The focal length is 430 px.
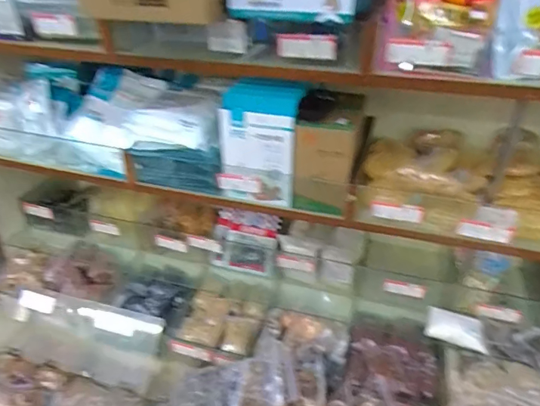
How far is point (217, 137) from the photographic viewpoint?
0.875 metres

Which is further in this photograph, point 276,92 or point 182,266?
point 182,266

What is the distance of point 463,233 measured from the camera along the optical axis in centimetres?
79.0

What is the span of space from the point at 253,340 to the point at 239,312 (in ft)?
0.315

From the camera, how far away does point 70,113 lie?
1.024 metres

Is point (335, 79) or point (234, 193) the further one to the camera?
point (234, 193)

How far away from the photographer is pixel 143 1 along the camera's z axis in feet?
2.145

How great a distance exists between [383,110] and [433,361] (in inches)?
24.56

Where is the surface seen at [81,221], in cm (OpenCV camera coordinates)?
(-56.8, 5.7, 129.5)

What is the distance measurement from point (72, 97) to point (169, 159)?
0.367 m

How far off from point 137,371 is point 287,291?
410 mm

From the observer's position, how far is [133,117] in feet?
3.043

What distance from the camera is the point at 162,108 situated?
0.914 meters

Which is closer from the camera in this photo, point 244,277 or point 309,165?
point 309,165

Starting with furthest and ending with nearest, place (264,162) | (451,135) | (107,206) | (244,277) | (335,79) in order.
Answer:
(107,206), (244,277), (451,135), (264,162), (335,79)

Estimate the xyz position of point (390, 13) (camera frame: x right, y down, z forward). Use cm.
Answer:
(20.5, -32.1, 73.8)

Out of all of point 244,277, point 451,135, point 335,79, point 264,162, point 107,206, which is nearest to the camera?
point 335,79

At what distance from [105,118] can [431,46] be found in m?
0.726

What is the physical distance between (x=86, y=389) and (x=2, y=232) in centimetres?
63.7

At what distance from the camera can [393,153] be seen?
1031 millimetres

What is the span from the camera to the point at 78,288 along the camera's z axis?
3.746 feet

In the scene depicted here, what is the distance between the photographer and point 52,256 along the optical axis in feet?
4.235

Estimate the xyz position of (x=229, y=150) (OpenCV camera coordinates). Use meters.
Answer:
(-0.081, -0.105, 0.855)
